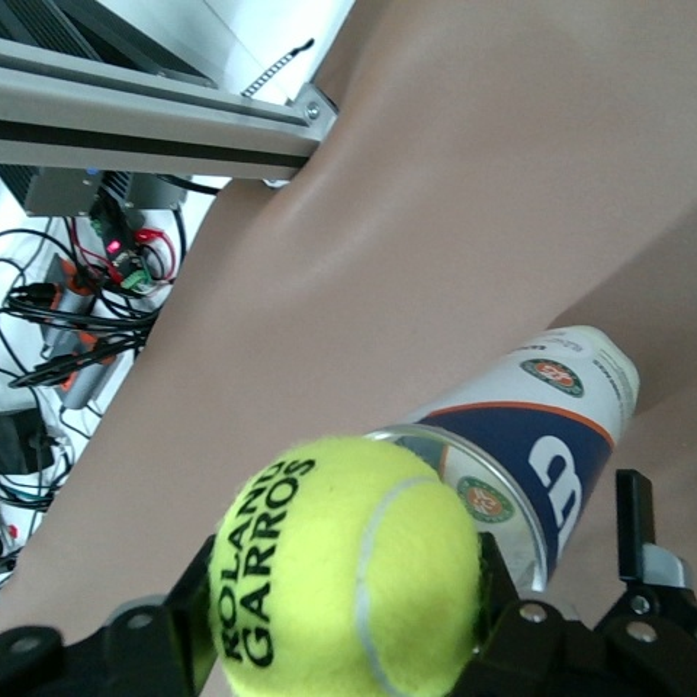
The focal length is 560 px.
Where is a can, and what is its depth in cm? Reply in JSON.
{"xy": [522, 439], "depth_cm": 18.3}
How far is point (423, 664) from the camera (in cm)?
11.3
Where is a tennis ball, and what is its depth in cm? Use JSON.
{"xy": [344, 562], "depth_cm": 11.3}
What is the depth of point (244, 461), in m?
0.525
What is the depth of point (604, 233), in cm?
32.4
